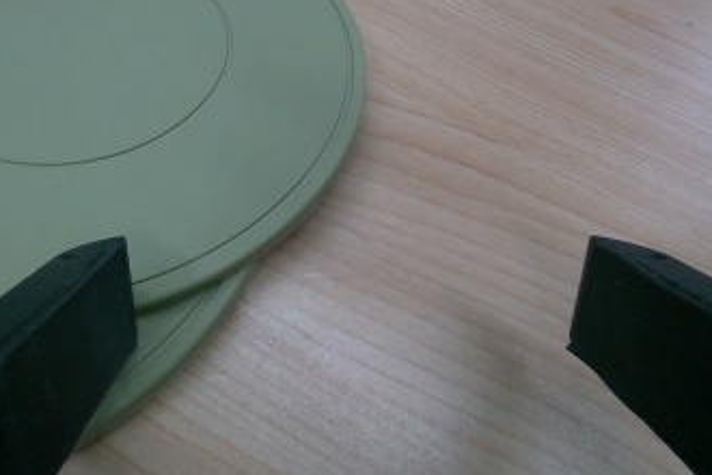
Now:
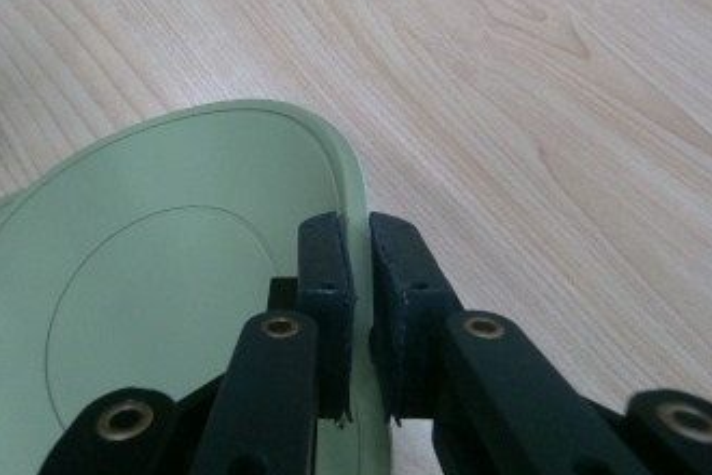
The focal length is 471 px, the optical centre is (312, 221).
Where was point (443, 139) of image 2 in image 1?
out of view
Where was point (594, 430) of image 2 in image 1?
on the gripper
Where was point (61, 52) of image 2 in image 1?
out of view
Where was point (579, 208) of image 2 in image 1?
out of view
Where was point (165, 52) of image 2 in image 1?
out of view
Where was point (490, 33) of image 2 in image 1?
out of view
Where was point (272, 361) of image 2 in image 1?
on the gripper
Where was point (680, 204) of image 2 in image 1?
out of view
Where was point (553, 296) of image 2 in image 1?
[460, 8]
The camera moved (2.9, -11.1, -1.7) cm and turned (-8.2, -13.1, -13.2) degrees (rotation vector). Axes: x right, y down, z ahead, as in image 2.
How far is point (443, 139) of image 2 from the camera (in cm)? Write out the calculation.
Match in image 1: out of view, so can't triangulate
Depth by eye ~ 18.6 cm
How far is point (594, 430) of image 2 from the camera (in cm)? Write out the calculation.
Match in image 1: it moves with the camera, so can't triangulate
Depth by eye ~ 5.0 cm
